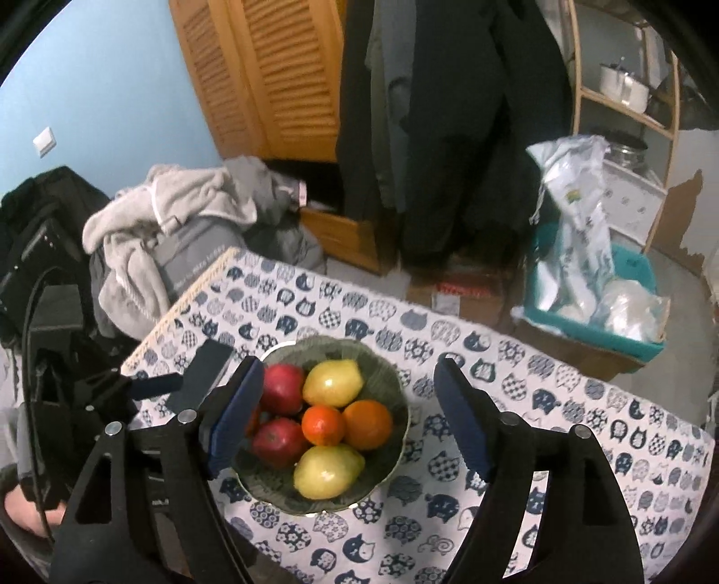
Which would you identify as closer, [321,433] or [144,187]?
[321,433]

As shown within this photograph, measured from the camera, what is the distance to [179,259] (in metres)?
0.539

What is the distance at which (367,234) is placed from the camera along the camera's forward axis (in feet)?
2.810

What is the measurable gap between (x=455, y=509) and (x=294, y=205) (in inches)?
38.77

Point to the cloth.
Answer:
(599, 404)

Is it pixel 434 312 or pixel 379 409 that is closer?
pixel 379 409

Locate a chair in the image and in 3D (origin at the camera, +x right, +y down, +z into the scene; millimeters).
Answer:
(180,233), at (-365, -125, 519)

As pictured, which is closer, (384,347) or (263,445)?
(263,445)

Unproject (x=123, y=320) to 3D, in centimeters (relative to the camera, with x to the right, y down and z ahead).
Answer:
(-49.5, 6.6, 46.3)

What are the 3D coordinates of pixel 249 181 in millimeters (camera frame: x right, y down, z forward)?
(-295, -329, 752)

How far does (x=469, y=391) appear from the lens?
0.288ft

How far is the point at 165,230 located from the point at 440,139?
22.21 inches

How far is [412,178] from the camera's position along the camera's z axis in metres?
0.485

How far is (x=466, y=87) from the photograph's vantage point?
33.8cm

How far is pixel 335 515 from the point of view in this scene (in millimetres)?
253

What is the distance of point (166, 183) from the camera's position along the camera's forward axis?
0.540 m

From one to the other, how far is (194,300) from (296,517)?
465mm

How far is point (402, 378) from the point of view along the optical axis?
0.368 metres

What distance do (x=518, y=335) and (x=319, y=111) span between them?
0.713 metres

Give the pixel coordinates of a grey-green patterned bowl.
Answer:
(400, 391)
